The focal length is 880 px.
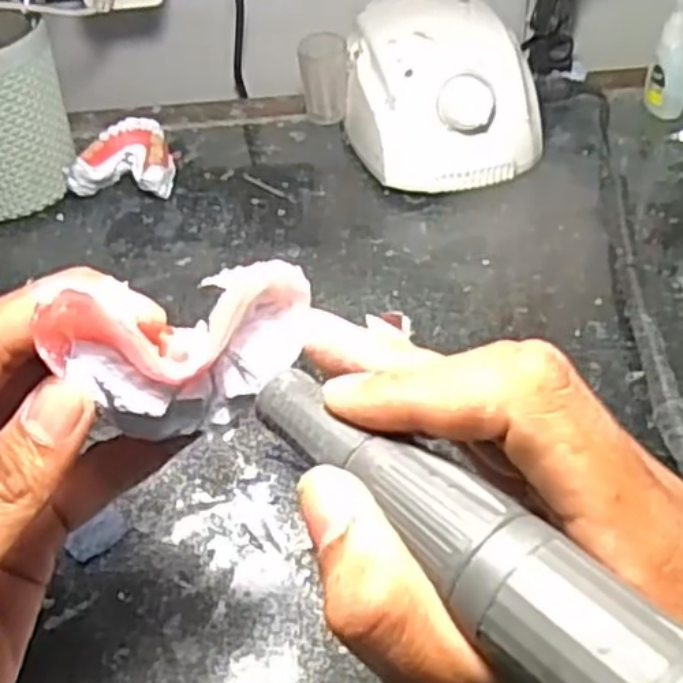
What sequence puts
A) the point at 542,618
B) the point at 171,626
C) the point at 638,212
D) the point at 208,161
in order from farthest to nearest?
the point at 208,161, the point at 638,212, the point at 171,626, the point at 542,618

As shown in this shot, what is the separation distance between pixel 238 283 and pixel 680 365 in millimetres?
271

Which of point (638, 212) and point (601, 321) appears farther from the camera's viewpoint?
point (638, 212)

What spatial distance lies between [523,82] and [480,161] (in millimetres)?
55

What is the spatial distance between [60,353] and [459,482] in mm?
102

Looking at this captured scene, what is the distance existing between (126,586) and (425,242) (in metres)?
0.26

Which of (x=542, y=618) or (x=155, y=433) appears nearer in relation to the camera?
(x=542, y=618)

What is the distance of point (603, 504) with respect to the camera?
171mm

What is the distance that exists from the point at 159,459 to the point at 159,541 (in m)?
0.11

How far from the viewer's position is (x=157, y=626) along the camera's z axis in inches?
13.02

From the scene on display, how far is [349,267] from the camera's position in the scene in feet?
1.61

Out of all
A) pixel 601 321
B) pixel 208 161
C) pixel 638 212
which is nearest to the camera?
pixel 601 321

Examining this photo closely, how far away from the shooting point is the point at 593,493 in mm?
171

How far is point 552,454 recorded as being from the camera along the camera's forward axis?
17.2 cm

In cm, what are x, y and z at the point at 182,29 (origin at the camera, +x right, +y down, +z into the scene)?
(-11.6, -22.9, 62.8)

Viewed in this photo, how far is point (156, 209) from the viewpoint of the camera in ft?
1.80

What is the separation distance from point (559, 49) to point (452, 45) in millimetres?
126

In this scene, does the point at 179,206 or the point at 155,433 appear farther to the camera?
the point at 179,206

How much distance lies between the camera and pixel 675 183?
1.730ft

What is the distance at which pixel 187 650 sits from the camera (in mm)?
323

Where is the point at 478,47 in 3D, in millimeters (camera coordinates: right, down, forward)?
(81, -175, 518)

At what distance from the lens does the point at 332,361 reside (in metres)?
0.23

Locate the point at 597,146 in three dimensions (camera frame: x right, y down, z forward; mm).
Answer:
(165, -126, 572)
